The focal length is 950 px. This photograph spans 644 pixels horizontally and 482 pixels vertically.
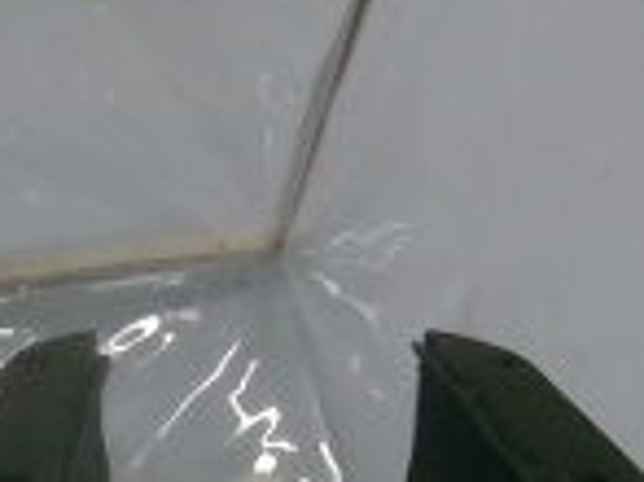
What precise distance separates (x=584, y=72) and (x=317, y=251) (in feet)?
0.492

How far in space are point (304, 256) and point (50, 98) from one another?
0.348ft

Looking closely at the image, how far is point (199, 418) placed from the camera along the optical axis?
0.983ft

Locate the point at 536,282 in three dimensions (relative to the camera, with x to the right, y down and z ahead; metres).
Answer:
(0.076, 0.016, 0.365)

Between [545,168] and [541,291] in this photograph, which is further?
[545,168]

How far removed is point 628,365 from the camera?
361mm

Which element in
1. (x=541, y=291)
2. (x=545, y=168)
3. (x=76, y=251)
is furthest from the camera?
(x=545, y=168)

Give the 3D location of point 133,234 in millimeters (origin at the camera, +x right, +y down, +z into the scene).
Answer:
(-65, -2, 322)

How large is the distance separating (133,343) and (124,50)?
11.6 cm

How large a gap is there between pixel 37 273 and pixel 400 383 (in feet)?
0.418

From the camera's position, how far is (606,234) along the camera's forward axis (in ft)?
1.264

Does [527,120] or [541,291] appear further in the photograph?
[527,120]

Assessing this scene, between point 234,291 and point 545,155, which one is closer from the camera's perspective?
point 234,291

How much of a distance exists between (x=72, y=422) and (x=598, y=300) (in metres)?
0.313

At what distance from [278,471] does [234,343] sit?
45 mm

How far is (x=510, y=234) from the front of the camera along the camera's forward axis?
14.61 inches

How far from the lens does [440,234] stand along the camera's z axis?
14.23 inches

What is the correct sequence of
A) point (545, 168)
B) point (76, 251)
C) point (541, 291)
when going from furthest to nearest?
point (545, 168) > point (541, 291) > point (76, 251)

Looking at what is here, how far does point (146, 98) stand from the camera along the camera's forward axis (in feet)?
1.140

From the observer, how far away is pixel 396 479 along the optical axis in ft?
1.024

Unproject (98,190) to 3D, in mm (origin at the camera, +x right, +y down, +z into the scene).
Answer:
(-78, -18, 326)

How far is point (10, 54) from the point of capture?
33.9 cm

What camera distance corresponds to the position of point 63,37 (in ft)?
1.144
